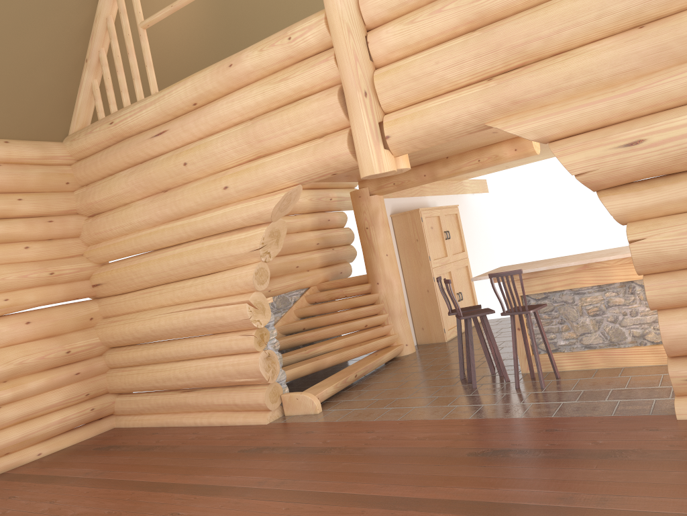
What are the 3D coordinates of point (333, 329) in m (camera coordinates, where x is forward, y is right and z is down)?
(9.63, -0.16, 1.16)

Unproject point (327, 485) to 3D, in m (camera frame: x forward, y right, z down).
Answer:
(4.94, -0.14, 1.89)

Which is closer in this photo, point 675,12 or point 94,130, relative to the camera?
point 675,12

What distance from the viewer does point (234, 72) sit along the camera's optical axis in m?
7.07

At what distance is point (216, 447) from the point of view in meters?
6.78

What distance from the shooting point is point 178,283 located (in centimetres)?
820

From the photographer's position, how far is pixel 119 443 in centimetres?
790

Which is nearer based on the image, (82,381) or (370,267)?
(82,381)

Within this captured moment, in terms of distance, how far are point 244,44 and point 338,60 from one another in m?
5.41

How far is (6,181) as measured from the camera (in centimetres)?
816

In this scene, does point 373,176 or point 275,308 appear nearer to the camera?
point 373,176

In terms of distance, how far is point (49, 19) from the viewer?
797cm

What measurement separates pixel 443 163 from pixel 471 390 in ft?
12.6

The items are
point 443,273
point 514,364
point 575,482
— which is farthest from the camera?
point 443,273

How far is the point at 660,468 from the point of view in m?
4.02

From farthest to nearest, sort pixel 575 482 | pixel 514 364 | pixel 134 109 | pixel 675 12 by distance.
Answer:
pixel 134 109 → pixel 514 364 → pixel 675 12 → pixel 575 482

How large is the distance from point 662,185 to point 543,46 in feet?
5.12

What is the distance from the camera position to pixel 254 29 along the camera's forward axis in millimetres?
10936

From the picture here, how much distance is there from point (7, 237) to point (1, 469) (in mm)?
3019

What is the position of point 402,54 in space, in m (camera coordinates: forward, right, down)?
(6.03, 0.59, -2.06)

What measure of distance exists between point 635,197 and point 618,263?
5.74 feet

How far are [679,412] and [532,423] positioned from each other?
1195 mm

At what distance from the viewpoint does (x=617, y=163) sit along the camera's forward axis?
489 centimetres
